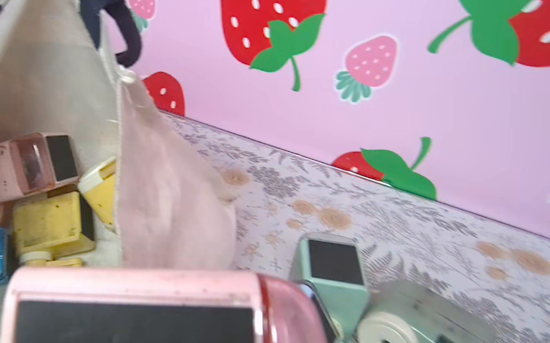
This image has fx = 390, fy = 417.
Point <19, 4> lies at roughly 0.266 m from the camera.
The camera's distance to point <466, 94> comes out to 0.596 m.
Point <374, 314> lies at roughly 0.369 m from the camera.
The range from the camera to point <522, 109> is 0.579 m.
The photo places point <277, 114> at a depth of 0.710 m.
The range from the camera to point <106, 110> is 0.376 m.
